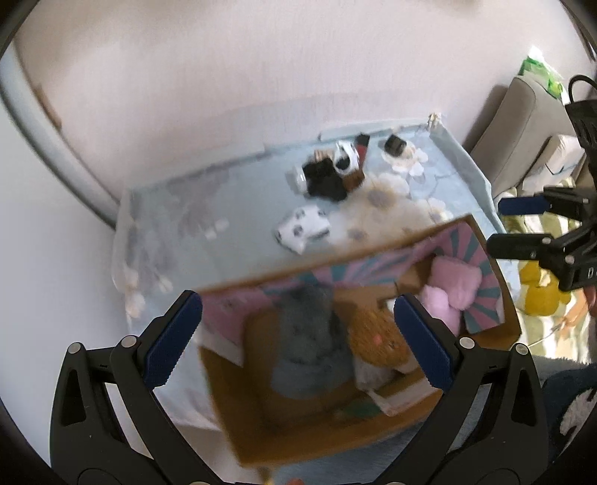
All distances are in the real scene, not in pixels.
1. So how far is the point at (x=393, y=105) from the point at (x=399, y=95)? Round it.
2 cm
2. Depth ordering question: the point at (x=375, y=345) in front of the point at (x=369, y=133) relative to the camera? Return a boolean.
True
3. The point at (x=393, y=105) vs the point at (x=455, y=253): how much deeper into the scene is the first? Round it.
9 cm
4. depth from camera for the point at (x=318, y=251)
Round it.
34 cm
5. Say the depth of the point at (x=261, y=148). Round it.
36 cm
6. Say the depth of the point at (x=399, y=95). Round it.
33 cm
